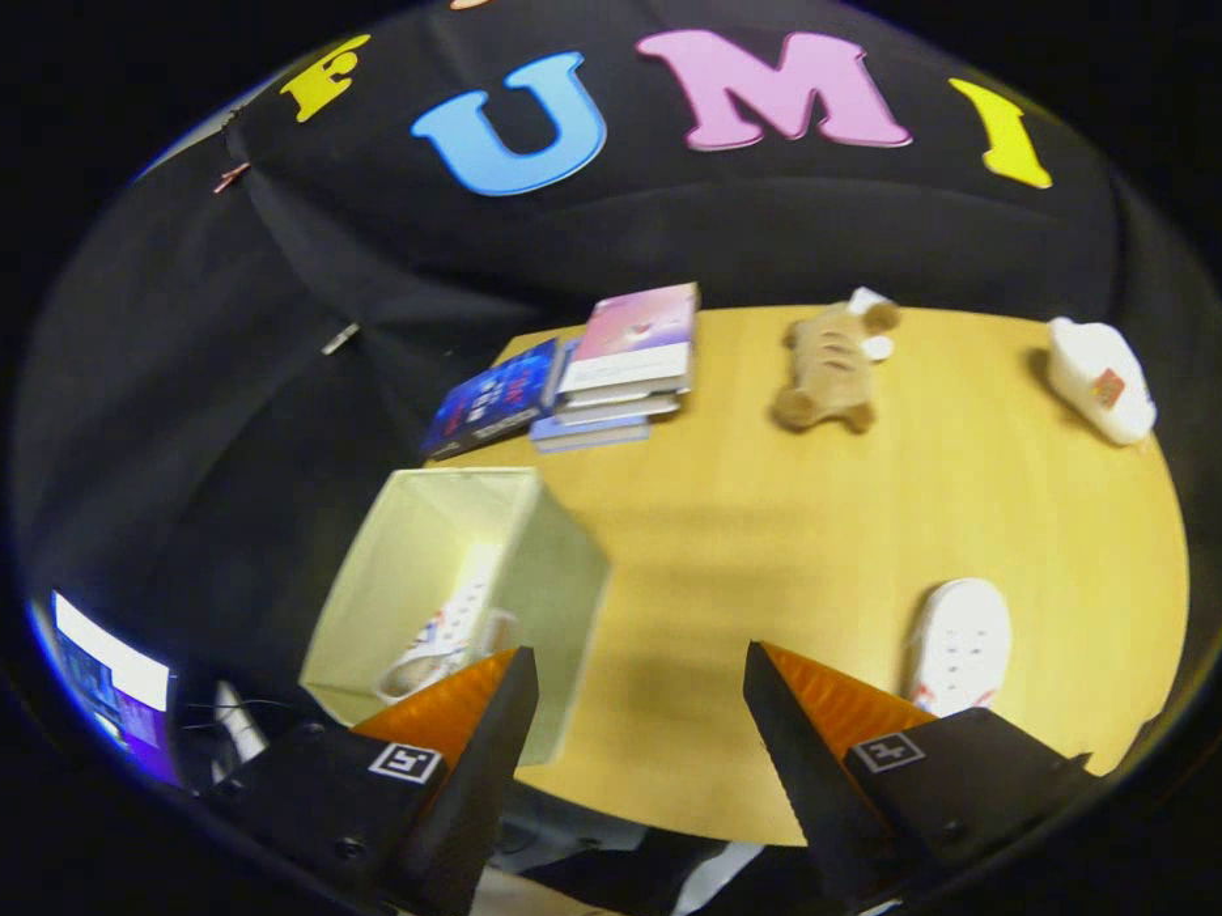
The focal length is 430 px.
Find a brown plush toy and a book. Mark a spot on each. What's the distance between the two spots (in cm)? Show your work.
Brown plush toy: pixel (828, 394), depth ≈ 42.2 cm
Book: pixel (555, 436), depth ≈ 56.0 cm
Offset across the image ≈ 31.8 cm
Depth offset = 56.0 - 42.2 = 13.8 cm
Straight-line distance = sqrt(offset across the image^2 + depth offset^2) = sqrt(31.8^2 + 13.8^2) = 34.7 cm
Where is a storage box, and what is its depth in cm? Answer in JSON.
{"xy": [450, 512], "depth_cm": 44.6}
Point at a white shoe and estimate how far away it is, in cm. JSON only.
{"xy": [962, 632], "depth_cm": 24.6}
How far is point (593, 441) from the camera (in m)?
0.56
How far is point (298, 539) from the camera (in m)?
0.75
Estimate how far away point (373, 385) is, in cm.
93.2
